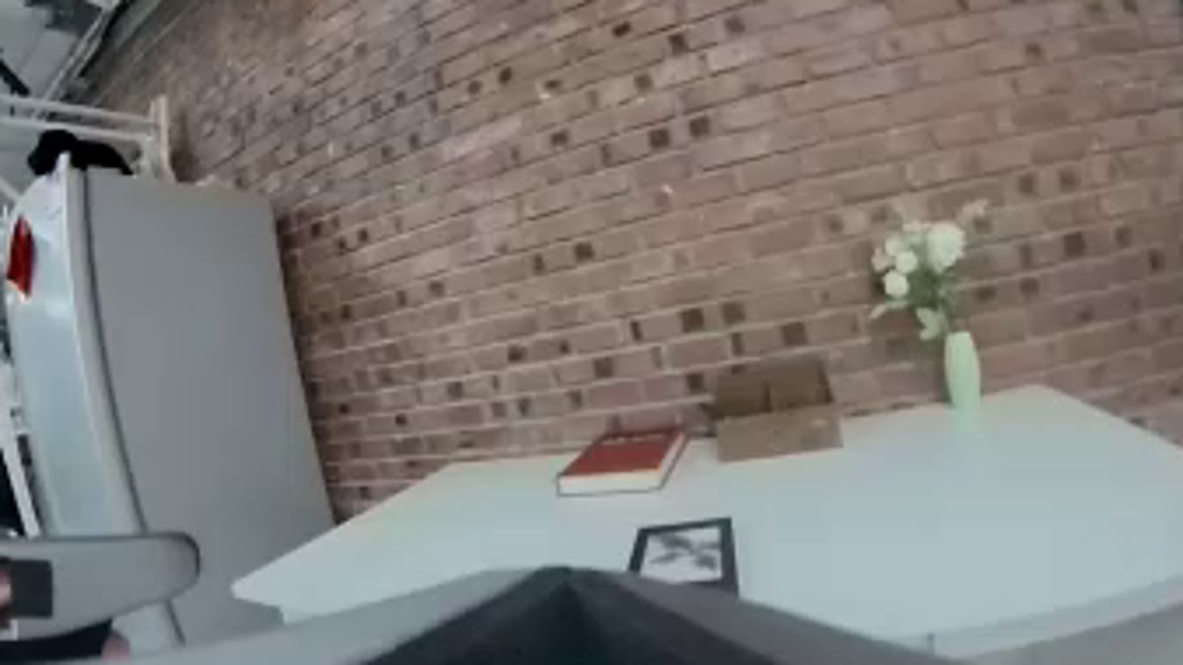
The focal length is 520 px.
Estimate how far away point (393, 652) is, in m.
0.07
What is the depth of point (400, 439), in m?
1.21
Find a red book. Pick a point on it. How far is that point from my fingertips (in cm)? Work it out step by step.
Where the fingertips would meet: at (549, 564), depth ≈ 10.7 cm
Red book: at (624, 460), depth ≈ 82.7 cm
Ahead = object depth - fingertip depth = 82.7 - 10.7 = 72.0 cm
Right of the fingertips ≈ 7.6 cm
Down from the fingertips ≈ 17.8 cm
Distance = √(ahead² + right² + down²) = √(72.0² + 7.6² + 17.8²) = 74.6 cm
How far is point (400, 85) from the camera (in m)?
1.14
